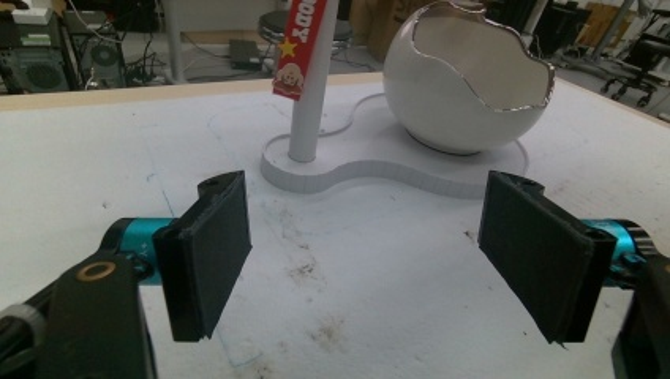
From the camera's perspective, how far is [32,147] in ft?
0.768

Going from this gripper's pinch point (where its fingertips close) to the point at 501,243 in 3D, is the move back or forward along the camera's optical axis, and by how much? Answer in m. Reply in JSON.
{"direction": "back", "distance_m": 0.018}

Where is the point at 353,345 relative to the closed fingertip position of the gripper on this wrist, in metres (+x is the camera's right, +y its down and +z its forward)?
(-0.001, 0.066, 0.048)

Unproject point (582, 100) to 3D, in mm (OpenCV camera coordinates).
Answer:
(398, -144, 548)

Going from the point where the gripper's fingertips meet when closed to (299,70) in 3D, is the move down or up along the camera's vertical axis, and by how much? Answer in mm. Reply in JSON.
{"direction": "up", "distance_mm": 71}

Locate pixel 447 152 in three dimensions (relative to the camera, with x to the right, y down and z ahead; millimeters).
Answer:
(96, -32, 294)

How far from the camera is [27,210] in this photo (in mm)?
191

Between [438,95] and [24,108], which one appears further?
[24,108]

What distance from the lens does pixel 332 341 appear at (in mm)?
161

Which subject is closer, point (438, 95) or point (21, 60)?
point (438, 95)

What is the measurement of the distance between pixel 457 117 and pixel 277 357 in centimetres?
19.6

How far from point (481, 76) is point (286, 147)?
7.90 inches

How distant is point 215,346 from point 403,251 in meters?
0.119

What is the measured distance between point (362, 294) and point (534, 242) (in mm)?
117

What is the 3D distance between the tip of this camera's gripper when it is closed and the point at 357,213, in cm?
12.3

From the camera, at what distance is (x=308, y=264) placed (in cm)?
19.5

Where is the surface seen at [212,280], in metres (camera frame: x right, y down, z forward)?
(-0.028, 0.021, 0.078)

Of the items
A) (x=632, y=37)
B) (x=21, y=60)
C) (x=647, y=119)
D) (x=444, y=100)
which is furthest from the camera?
(x=632, y=37)

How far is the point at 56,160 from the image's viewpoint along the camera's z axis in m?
0.228

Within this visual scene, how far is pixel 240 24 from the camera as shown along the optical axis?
170.1 cm

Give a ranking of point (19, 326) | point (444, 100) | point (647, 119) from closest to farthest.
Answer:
1. point (19, 326)
2. point (444, 100)
3. point (647, 119)

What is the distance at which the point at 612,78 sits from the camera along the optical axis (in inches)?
127.34

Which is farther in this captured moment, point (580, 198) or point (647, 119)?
point (647, 119)

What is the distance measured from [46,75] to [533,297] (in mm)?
1465

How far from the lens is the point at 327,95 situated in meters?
0.382

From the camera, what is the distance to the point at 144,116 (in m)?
0.289

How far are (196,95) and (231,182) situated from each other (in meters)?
0.279
